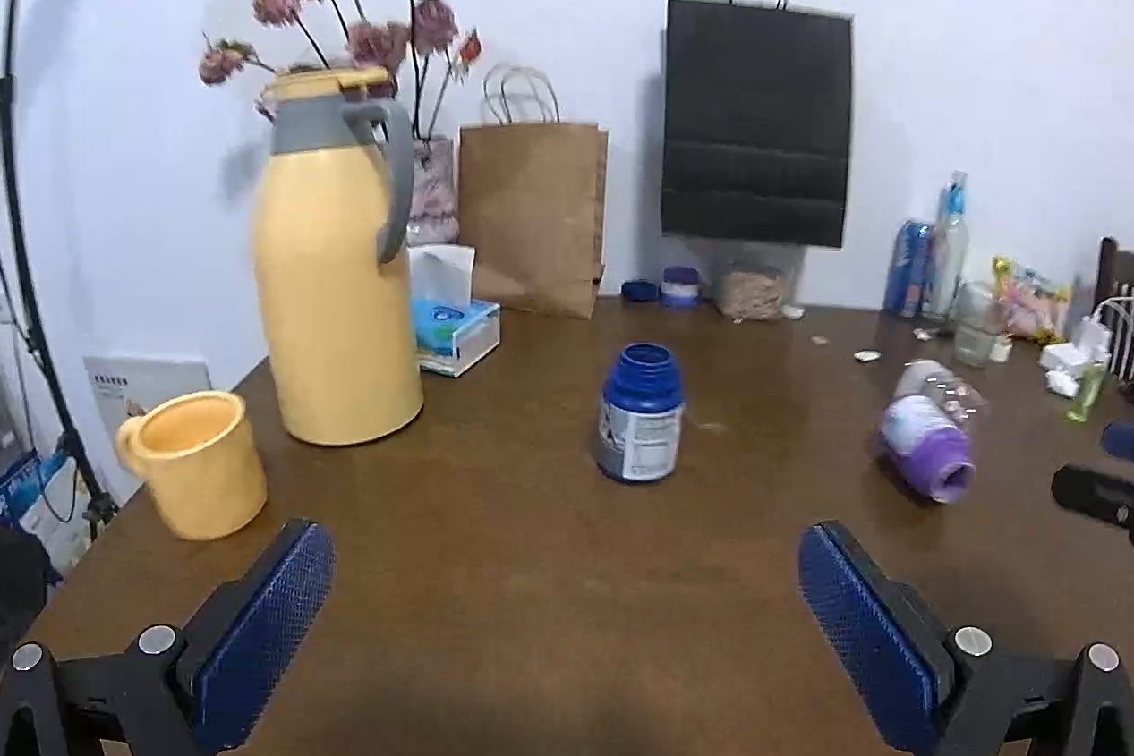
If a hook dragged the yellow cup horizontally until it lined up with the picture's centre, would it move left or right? Right.
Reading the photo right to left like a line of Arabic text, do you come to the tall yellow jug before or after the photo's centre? After.
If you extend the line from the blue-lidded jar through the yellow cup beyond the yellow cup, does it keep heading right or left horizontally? Left.
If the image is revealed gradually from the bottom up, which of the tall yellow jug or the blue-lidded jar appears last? The tall yellow jug.
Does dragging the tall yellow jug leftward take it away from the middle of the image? Yes.
